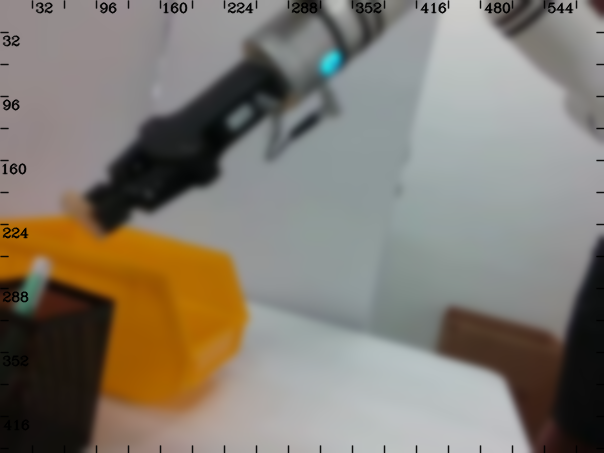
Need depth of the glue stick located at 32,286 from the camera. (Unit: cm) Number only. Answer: 38.7
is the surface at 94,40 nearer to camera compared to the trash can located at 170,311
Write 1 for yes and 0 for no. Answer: 0
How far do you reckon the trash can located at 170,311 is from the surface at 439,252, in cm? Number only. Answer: 236.8
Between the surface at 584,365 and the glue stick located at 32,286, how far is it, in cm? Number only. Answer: 110.7
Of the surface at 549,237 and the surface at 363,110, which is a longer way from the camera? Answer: surface at 549,237
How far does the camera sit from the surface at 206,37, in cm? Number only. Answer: 86.6
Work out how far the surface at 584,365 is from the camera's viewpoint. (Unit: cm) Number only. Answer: 116.3
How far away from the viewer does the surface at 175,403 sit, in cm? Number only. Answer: 50.3
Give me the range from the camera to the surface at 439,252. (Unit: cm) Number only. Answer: 269.5
